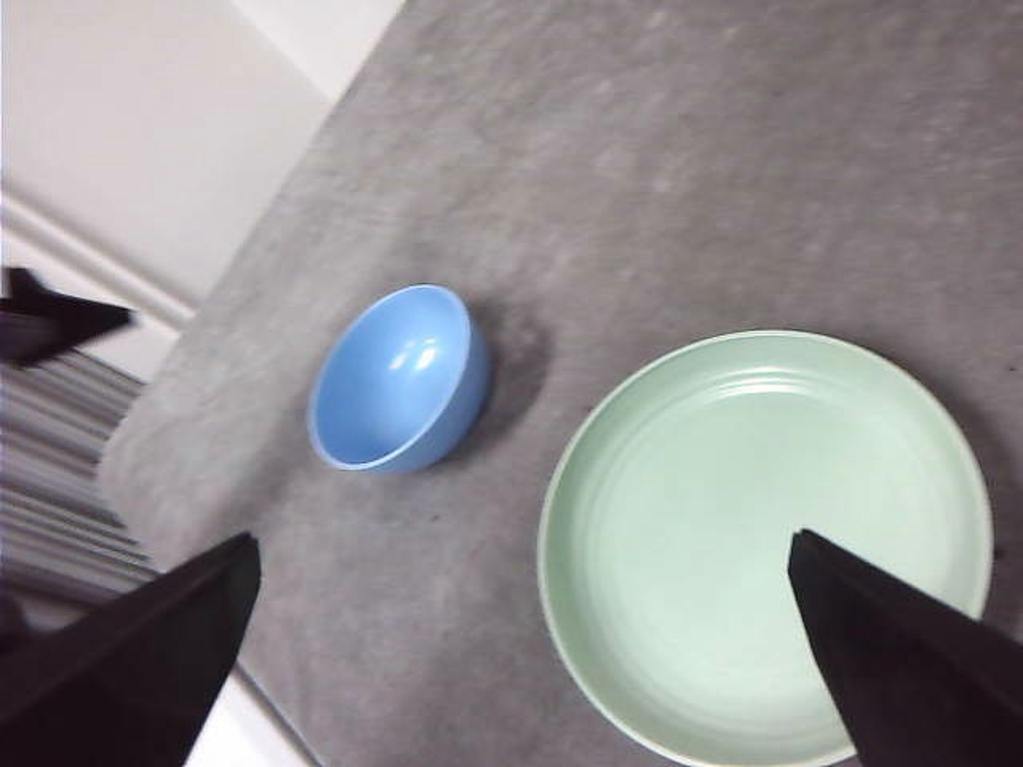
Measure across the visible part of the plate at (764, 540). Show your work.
True size ≈ 19.5 cm
Edges: (603, 713), (911, 377)
Apparent size = sqrt((911 - 603)^2 + (713 - 377)^2) = 456 px
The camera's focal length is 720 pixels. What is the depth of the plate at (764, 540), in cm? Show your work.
Depth = focal length * true size / apparent size = 720 * 19.5 / 456 = 30.8 cm
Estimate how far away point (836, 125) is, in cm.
42.2
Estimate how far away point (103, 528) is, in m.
1.51
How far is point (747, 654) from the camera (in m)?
0.31
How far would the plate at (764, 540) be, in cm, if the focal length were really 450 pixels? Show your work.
Depth = focal length * true size / apparent size = 450 * 19.5 / 456 = 19.2 cm
